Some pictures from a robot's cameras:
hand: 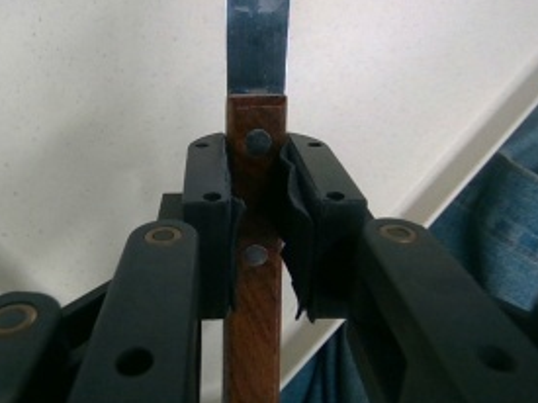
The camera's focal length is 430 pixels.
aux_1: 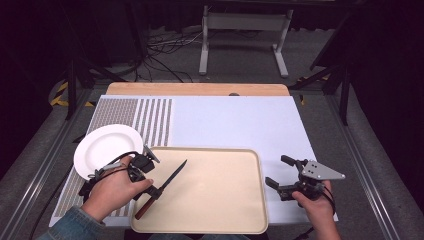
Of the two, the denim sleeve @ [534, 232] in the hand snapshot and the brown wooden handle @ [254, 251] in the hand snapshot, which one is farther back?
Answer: It's the denim sleeve.
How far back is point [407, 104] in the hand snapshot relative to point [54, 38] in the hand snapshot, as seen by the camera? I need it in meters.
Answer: Roughly 0.068 meters.
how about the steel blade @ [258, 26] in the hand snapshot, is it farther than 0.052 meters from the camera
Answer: Yes
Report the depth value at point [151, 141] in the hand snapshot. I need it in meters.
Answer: Close to 0.136 meters.
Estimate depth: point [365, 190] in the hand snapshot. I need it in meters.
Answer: 0.182 meters, roughly.
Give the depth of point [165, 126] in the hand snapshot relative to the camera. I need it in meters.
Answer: It's roughly 0.137 meters from the lens.
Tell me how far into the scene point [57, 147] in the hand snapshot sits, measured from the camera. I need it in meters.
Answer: Estimated at 0.122 meters.
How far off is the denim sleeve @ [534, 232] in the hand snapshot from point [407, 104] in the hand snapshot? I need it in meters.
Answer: I get 0.098 meters.
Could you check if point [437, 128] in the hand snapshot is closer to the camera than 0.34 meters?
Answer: Yes
